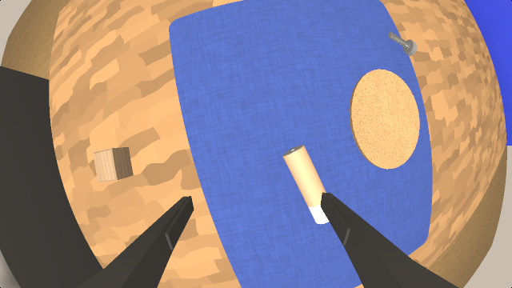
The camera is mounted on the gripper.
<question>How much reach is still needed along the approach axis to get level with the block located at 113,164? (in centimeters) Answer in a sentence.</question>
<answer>For the fingertips to be even with the block located at 113,164, the arm must advance 2.4 cm.</answer>
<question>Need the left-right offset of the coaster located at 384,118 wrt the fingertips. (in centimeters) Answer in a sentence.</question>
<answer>The left/right gap between the gripper fingers and the coaster located at 384,118 measures 12.2 cm right.</answer>
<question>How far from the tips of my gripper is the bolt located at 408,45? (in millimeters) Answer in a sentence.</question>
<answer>The gap from the gripper tips to the bolt located at 408,45 is around 228 mm.</answer>
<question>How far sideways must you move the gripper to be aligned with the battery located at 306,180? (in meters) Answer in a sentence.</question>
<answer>The horizontal offset in the image from the tool tip to the battery located at 306,180 is 0.037 m right.</answer>
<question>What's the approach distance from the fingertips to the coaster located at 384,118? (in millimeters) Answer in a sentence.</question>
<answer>The approach depth from the fingertips to the coaster located at 384,118 is about 56 mm.</answer>
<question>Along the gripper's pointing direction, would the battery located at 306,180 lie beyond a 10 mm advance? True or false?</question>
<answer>True</answer>
